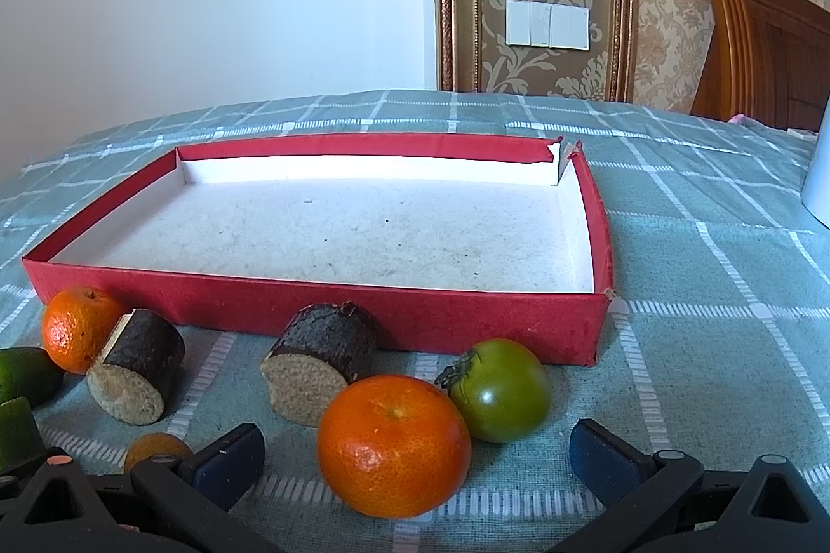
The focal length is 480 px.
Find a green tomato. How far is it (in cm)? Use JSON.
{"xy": [498, 385], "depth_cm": 14.1}
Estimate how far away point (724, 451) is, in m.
0.144
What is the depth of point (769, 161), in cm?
42.5
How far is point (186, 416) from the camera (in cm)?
16.5
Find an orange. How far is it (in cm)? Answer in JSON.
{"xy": [392, 437], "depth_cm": 12.1}
